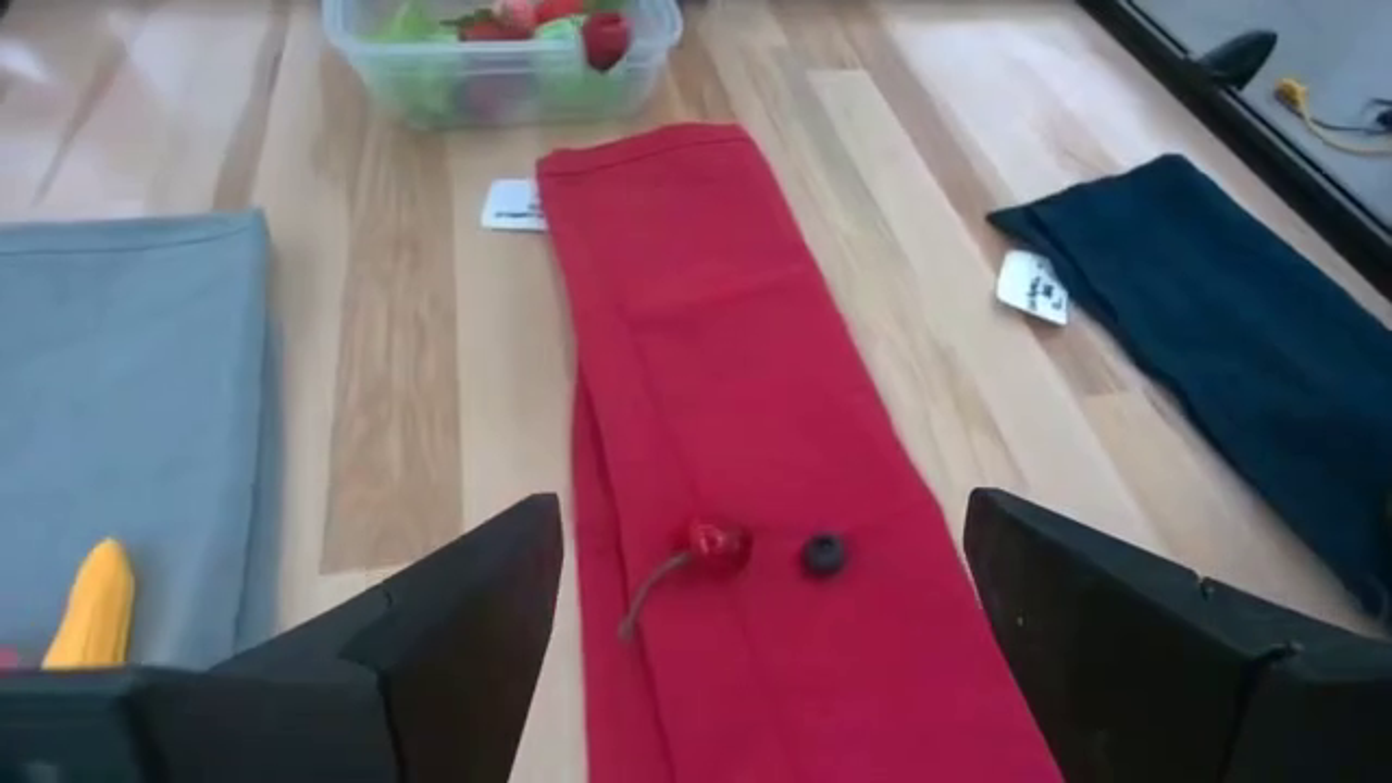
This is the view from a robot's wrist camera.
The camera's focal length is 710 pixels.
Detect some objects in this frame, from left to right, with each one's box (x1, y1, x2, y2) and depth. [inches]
- blue-gray cloth: [0, 213, 278, 668], 9.9 in
- yellow toy corn: [44, 539, 135, 670], 7.8 in
- clear plastic container: [322, 0, 683, 128], 13.6 in
- green toy vegetable: [368, 0, 457, 126], 13.6 in
- green toy vegetable: [537, 15, 629, 117], 14.3 in
- red cloth: [539, 126, 1059, 783], 11.3 in
- red toy strawberry: [581, 11, 631, 72], 14.0 in
- red toy cherry: [618, 520, 753, 639], 9.0 in
- navy blue cloth: [987, 154, 1392, 620], 13.0 in

